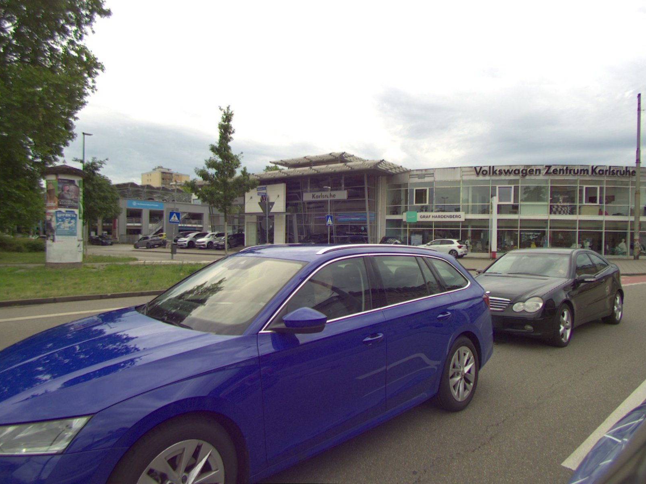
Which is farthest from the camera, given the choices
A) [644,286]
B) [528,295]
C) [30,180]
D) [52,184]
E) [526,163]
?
[526,163]

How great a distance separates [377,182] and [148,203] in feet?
153

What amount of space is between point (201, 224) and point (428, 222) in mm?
53394

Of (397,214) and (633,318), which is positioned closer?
(633,318)

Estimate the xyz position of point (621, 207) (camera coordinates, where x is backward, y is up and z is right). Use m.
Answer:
(-35.46, 2.80, 24.95)

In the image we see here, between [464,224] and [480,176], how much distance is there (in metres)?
6.58

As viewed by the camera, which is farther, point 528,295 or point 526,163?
point 526,163

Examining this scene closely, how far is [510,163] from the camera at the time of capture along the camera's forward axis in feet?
109

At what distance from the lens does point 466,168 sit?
34.1m

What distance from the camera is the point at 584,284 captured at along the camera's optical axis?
21.7 ft

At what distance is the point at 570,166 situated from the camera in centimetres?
3289

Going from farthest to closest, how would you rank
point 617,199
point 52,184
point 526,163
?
point 617,199
point 526,163
point 52,184

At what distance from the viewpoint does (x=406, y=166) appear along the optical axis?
3502 centimetres

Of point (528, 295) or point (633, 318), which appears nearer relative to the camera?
point (528, 295)

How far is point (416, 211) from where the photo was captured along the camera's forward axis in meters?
35.4

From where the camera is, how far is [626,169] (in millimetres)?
33306

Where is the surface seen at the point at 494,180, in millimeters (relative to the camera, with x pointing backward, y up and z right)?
(-34712, 4992, 14344)

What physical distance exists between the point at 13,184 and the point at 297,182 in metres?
25.0

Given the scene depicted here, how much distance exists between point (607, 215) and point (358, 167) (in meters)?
19.8

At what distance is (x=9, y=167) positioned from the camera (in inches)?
879

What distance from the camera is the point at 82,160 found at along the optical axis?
888 inches

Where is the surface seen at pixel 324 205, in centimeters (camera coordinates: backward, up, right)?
(-6074, 531, 25)

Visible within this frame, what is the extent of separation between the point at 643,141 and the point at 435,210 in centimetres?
1592
